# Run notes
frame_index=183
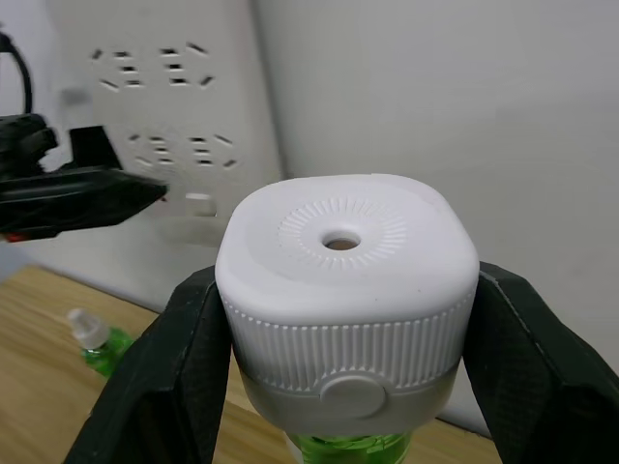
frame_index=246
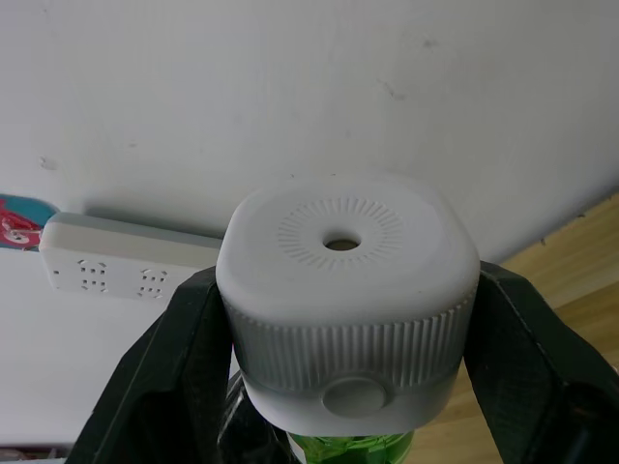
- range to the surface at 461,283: 7.0cm.
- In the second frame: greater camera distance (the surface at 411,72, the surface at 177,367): The surface at 411,72.
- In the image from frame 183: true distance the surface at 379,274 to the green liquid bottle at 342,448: 4.6cm.
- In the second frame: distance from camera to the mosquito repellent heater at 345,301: 6.8cm.
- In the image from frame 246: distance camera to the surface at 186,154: 25.1cm.
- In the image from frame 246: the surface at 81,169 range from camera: 25.9cm.
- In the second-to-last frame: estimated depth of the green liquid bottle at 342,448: 8.8cm.
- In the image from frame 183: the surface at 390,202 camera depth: 9.8cm.
